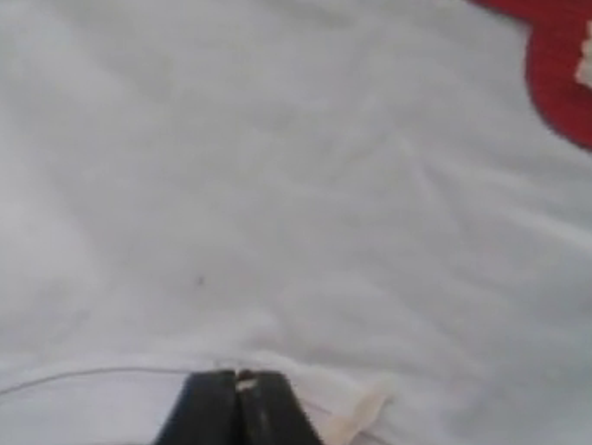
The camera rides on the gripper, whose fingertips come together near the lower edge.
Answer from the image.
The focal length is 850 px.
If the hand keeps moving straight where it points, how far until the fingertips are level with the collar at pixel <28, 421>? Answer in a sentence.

To be level with the collar at pixel <28, 421>, the gripper must still advance 0.086 m.

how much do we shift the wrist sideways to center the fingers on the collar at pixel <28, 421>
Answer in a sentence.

The off-center distance of the collar at pixel <28, 421> from the gripper centerline is 0.054 m left.

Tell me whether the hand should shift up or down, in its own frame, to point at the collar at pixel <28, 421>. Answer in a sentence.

In the tool frame, the vertical direction toward the collar at pixel <28, 421> is down.

